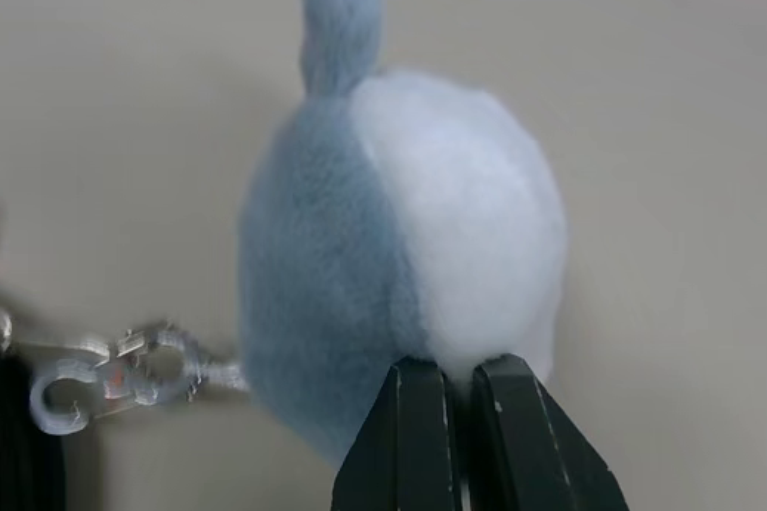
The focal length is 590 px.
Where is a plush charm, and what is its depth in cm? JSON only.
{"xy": [393, 271], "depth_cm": 8.7}
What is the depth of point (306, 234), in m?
0.10
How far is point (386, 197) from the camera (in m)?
0.09
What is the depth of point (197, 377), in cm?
14.6
